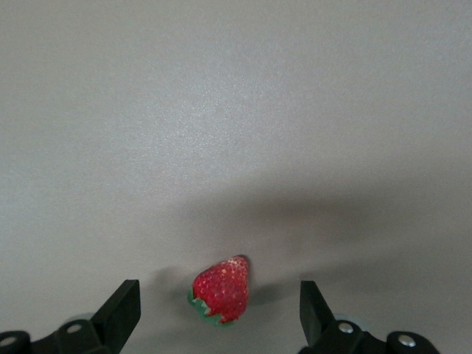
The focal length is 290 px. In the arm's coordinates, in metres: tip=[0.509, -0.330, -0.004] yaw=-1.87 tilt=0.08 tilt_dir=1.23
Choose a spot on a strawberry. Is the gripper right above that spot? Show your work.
Strawberry: at (218, 291)
Going straight down, the gripper lands at: (220, 288)
Error right in the image ~ 0.002 m
Error up in the image ~ 0.009 m
Image right, in the arm's axes = (cos(yaw), sin(yaw)) = (cos(-1.87), sin(-1.87)) = (-0.295, -0.956)
Image up, in the arm's axes = (-sin(yaw), cos(yaw)) = (0.956, -0.295)
Move = error right * image right + error up * image up = 0.002 * (-0.295, -0.956) + 0.009 * (0.956, -0.295) = (0.008, -0.005) m
Goal = tip + move = (0.509, -0.330) + (0.008, -0.005) = (0.517, -0.335) m
Distance to move = sqrt(0.008**2 + (-0.005)**2) = 0.009 m
Lined up (within 0.02 m)? 0.009 < 0.02, so yes
